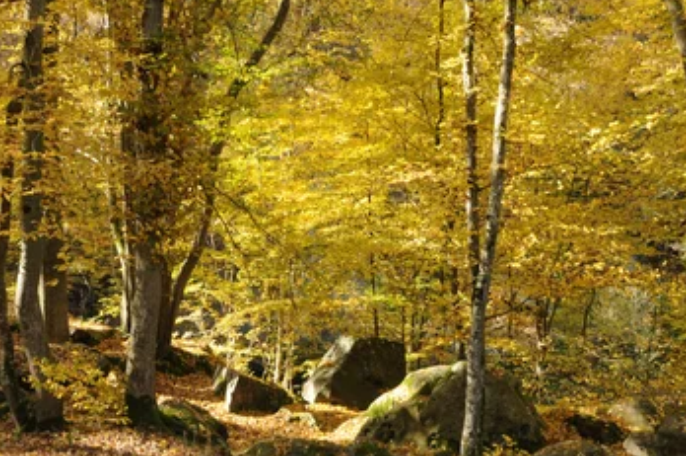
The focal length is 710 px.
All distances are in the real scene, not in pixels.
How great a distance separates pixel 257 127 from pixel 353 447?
18.7 ft

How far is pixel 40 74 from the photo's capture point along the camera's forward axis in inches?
323

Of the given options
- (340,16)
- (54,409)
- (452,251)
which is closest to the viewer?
(54,409)

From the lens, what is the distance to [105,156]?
31.6 feet

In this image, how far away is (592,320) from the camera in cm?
2211

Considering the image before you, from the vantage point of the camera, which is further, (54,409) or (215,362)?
(215,362)

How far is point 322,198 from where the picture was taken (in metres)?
13.5

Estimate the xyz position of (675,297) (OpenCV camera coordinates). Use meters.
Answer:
(6.28, 1.32, 14.13)

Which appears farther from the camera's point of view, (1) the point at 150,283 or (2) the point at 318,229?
(2) the point at 318,229

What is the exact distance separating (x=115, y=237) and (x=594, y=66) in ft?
32.2

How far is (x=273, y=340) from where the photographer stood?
1953 centimetres

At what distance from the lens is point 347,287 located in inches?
643

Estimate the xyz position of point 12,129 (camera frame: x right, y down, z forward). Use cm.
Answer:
(-373, -111, 782)

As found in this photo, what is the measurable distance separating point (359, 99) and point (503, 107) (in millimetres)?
4927

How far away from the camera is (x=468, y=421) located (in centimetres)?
941

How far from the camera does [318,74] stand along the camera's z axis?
584 inches

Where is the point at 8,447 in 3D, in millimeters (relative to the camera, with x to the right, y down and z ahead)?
(-3986, 2612, 8197)

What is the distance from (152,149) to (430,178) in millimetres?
5810

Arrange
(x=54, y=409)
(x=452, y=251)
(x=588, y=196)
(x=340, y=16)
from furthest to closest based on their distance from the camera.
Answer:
(x=588, y=196) > (x=452, y=251) > (x=340, y=16) > (x=54, y=409)

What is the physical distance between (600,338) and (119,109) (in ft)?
51.3

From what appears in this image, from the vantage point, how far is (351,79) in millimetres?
14239

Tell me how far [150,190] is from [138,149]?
0.53m

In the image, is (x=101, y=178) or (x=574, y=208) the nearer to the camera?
(x=101, y=178)
